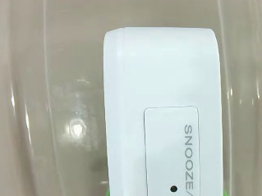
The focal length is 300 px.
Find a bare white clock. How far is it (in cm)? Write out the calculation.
Position in the image: (161, 183)
Edge pixels: (108, 165), (221, 161)
Span in pixels = sqrt((221 - 108)**2 + (165 - 161)**2) = 113 px
Real span ~ 4.2 cm
Distance from the camera = focal length * real span / span in pixels = 300 * 4.2 / 113 = 11.2 cm
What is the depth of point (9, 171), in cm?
18.8
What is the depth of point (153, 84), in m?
0.11
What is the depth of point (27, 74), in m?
0.18
